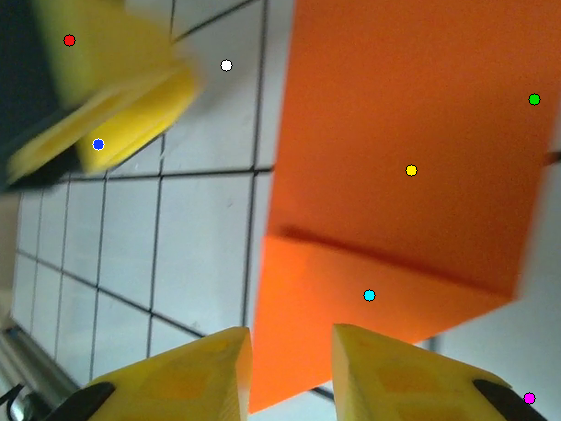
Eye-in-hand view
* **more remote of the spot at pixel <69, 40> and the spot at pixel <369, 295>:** spot at pixel <369, 295>
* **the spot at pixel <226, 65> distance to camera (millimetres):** 222
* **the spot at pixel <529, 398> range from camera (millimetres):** 110
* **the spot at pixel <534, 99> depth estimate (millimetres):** 113
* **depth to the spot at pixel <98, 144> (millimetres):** 158
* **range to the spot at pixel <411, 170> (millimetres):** 138
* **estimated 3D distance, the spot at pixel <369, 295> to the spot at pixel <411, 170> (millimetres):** 52
